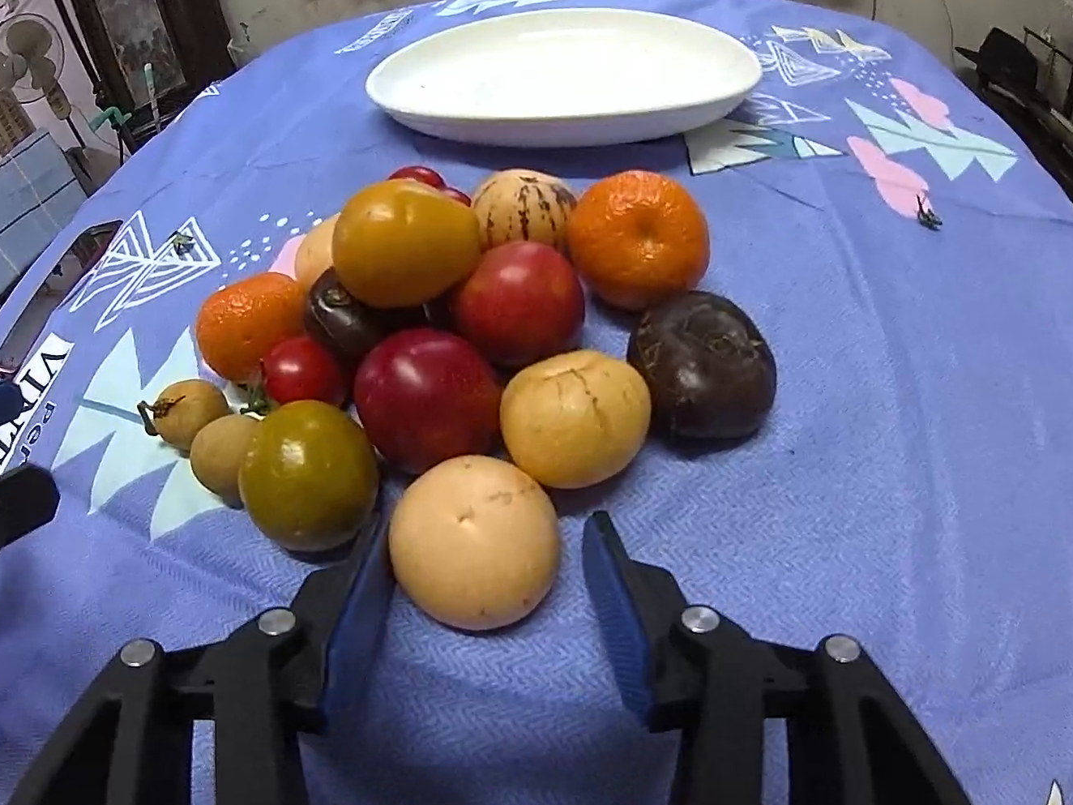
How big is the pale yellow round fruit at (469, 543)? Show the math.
Real size ≈ 3.9 cm
Edge pixels: (389, 543), (559, 543)
Size in the image = 559 − 389 = 170 px
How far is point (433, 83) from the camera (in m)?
0.312
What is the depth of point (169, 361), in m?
0.196
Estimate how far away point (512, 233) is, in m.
0.164
